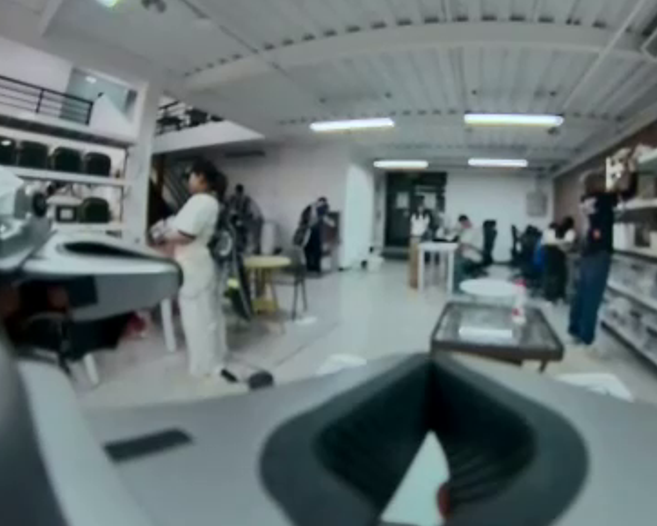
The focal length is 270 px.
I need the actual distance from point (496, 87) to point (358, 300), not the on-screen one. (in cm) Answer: I get 355.1 centimeters.
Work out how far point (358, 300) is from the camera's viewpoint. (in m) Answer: Around 4.141 meters.
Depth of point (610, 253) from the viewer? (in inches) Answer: 59.6 inches.
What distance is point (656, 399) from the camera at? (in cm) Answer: Its depth is about 88.8 centimeters.
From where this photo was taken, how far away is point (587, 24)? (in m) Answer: 0.960 meters or so.
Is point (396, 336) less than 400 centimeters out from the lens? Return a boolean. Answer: True
